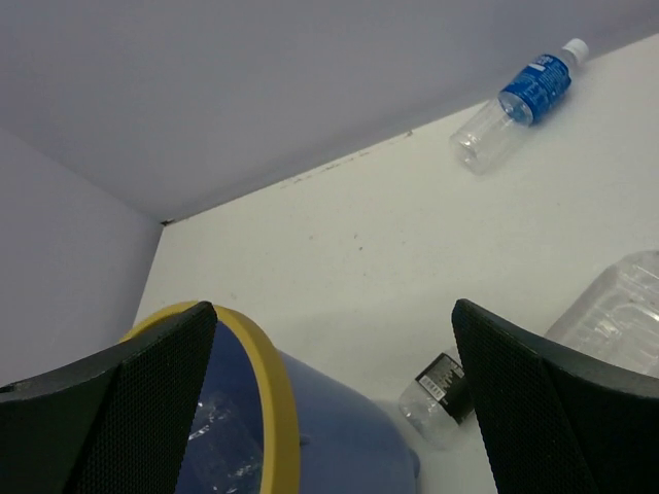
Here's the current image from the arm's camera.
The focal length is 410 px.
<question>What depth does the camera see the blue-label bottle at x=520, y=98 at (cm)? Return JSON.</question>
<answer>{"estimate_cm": 51.3}</answer>
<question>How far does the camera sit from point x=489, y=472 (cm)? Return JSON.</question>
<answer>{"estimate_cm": 39.7}</answer>
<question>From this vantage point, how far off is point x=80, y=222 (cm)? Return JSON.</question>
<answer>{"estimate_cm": 88.2}</answer>
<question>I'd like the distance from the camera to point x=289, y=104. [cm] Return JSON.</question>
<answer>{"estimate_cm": 69.3}</answer>
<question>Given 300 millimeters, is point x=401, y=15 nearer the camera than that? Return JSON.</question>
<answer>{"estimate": false}</answer>
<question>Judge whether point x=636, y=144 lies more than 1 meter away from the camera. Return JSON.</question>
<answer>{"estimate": false}</answer>
